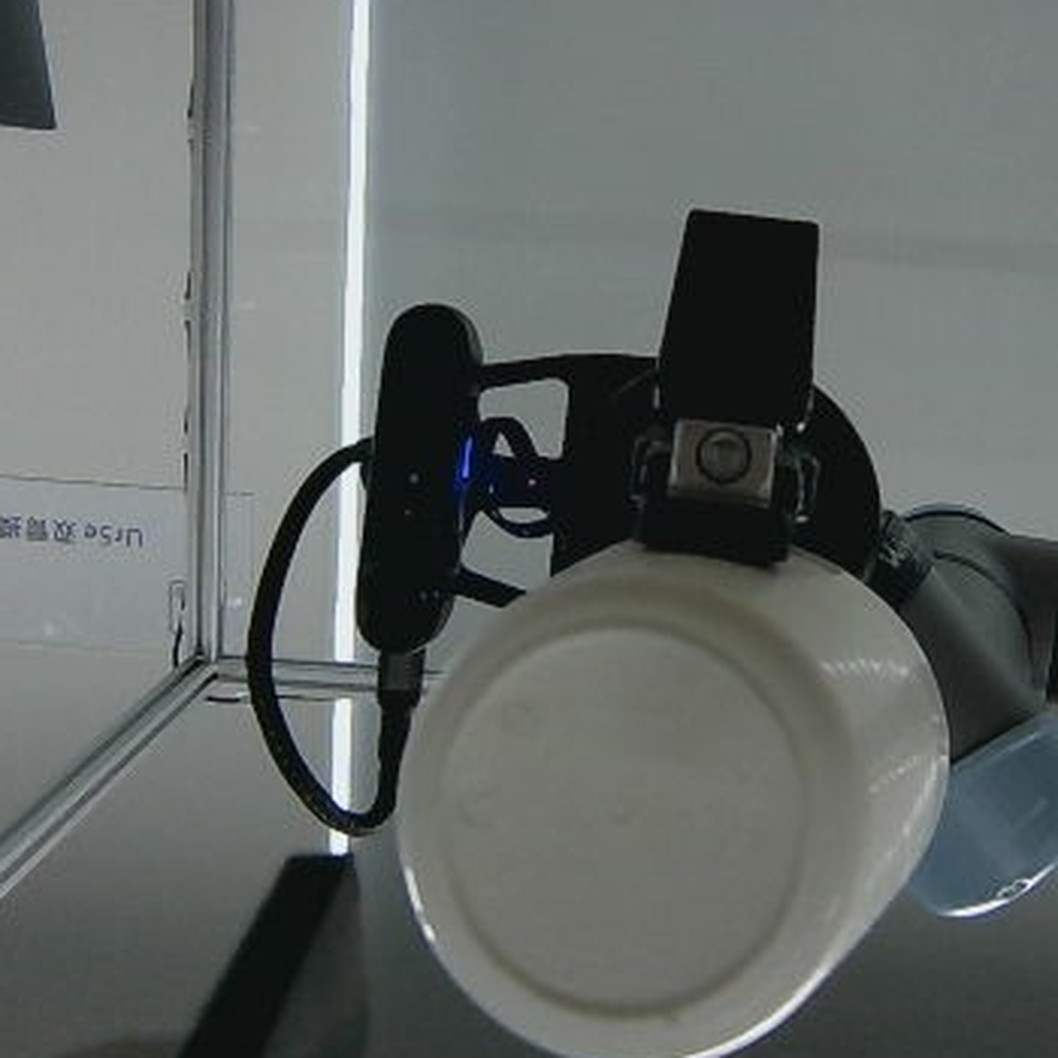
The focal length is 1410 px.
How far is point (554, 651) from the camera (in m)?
0.184
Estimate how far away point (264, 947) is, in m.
0.124
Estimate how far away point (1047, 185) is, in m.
2.428
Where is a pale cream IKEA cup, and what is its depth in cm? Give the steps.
Position in the image: (675, 775)
Opposite edges: (495, 619), (835, 959)
Size in pixels = √((835 − 495)² + (959 − 619)²) = 481 px
Real size ≈ 6.1 cm
Depth = focal length × real size / size in pixels = 1410 × 6.1 / 481 = 17.9 cm
